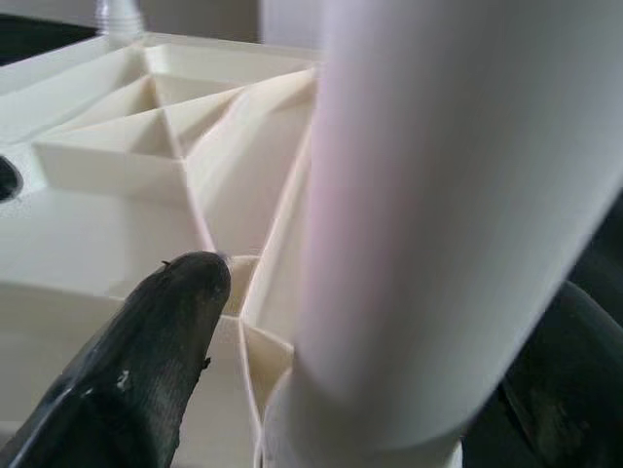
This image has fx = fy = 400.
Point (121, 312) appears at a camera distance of 6.9 centimetres.
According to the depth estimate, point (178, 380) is 6.9 centimetres from the camera.
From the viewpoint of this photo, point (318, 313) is 6.5 centimetres away.
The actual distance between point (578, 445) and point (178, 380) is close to 6.5 centimetres.
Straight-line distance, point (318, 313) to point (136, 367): 3.0 centimetres.
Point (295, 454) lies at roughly 7.9 centimetres from the camera.
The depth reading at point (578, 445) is 6.0 centimetres.
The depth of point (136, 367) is 6.1 centimetres.
